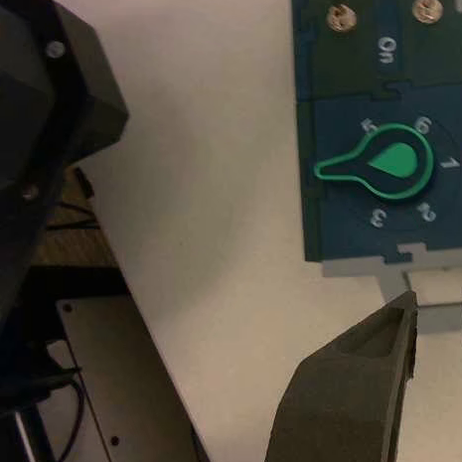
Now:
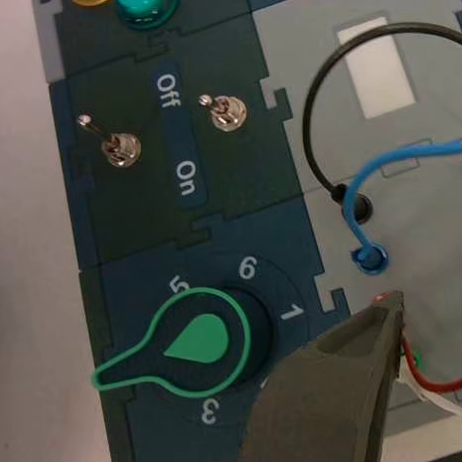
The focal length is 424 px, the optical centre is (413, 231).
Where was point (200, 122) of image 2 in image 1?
[404, 11]
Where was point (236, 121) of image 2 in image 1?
[433, 17]
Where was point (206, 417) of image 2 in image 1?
[375, 222]
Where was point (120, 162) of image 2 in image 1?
[339, 27]
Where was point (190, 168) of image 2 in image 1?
[391, 44]
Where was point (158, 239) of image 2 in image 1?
[359, 92]
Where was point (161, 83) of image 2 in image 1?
out of view
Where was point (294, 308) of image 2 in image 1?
[452, 160]
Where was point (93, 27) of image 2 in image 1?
out of view
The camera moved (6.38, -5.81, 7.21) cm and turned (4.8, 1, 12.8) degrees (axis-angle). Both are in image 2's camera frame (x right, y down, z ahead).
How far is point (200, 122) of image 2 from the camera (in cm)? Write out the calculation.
In image 1: (404, 11)
Lens distortion: small
With the camera's turn undone = (404, 11) rotated by (-4.8, -1, -12.8) degrees = (354, 62)
Parallax in x = 354 − 200 = 154 px
Pixels from centre = 354 − 413 = -59 px
Depth = (focal length × move right − pixels from centre × move ahead) ÷ parallax = (424 × 6.38 − (-59) × 7.21) ÷ 154 = (2705.12 − (-425.39)) ÷ 154 = 3130.51 ÷ 154 = 20.3 cm
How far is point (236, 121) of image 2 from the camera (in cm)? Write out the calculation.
In image 1: (433, 17)
Lens distortion: small
With the camera's turn undone = (433, 17) rotated by (-4.8, -1, -12.8) degrees = (383, 61)
Parallax in x = 383 − 236 = 147 px
Pixels from centre = 383 − 413 = -30 px
Depth = (focal length × move right − pixels from centre × move ahead) ÷ parallax = (424 × 6.38 − (-30) × 7.21) ÷ 147 = (2705.12 − (-216.3)) ÷ 147 = 2921.42 ÷ 147 = 19.9 cm
